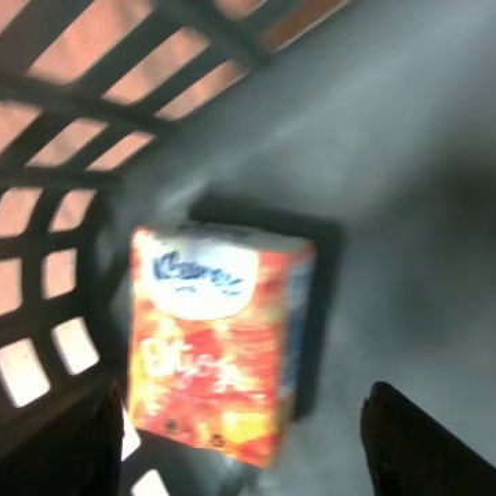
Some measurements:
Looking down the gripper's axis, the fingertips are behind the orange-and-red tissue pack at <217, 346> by 1.4 inches.
